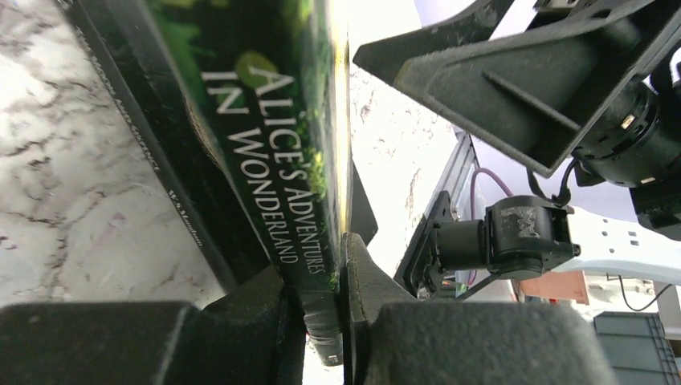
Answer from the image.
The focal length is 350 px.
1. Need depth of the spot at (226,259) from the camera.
~180 millimetres
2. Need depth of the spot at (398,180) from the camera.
~405 millimetres
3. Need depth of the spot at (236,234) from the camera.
~186 millimetres
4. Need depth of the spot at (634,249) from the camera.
~361 millimetres
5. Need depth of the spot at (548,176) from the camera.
~154 millimetres
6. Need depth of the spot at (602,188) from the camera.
~598 millimetres
